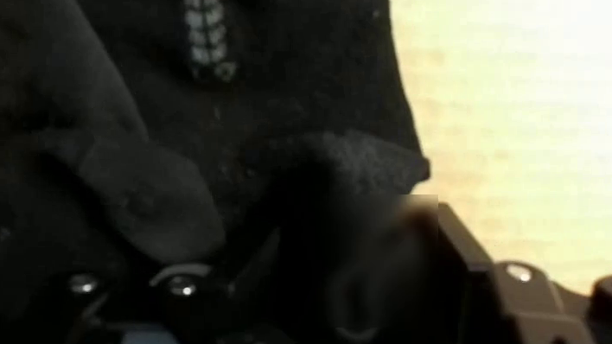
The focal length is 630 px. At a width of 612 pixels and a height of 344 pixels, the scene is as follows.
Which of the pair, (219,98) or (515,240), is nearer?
(219,98)

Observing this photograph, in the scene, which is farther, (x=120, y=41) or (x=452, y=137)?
(x=452, y=137)

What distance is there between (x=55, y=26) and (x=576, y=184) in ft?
0.489

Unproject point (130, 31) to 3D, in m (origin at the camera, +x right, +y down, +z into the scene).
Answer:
(-0.043, -0.034, 0.152)

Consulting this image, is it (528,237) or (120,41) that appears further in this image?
(528,237)

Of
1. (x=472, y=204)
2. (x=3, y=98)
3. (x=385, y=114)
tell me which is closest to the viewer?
(x=3, y=98)

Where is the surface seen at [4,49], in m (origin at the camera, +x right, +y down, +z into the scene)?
(-0.071, -0.029, 0.144)

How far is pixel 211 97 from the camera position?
0.514 ft

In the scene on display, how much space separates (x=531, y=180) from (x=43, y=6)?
0.139m

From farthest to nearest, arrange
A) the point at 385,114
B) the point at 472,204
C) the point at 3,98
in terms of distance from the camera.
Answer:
1. the point at 472,204
2. the point at 385,114
3. the point at 3,98

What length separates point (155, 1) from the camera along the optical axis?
5.99 inches

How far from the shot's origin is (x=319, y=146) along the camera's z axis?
0.500ft

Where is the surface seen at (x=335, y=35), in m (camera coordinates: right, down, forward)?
(0.007, -0.034, 0.160)

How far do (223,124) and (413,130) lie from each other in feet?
0.165

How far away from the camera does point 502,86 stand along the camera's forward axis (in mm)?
179

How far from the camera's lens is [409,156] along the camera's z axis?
0.163m

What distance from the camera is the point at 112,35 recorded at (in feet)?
0.499

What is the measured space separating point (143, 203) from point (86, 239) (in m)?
0.017

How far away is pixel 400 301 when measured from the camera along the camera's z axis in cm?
13.9

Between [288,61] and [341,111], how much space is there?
0.060 ft

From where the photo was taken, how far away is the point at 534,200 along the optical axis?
19.0cm

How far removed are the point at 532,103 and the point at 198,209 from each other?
9.7 cm

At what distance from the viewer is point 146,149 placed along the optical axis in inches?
5.77
